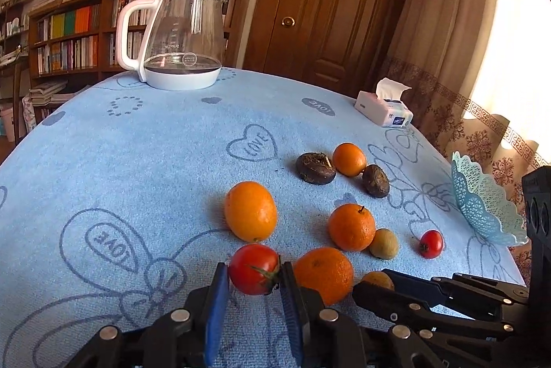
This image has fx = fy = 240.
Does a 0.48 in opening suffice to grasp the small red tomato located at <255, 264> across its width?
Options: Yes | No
No
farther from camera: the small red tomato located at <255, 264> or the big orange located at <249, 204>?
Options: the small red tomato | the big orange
the big orange
